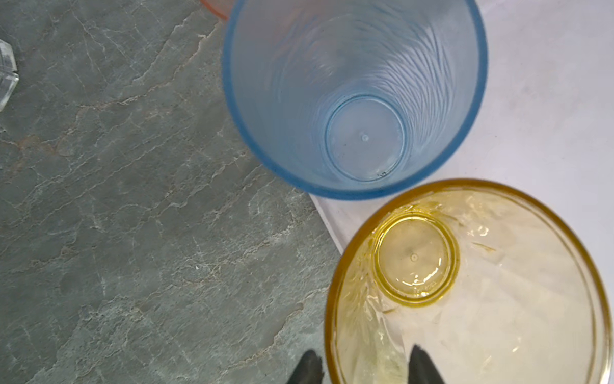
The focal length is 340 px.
> How far from the camera would you say point (233, 45) is?
4.4 inches.
> So which is further, point (264, 0) or point (232, 381)?
Point (232, 381).
> What's the depth of point (613, 249) in this frame?
8.0 inches.
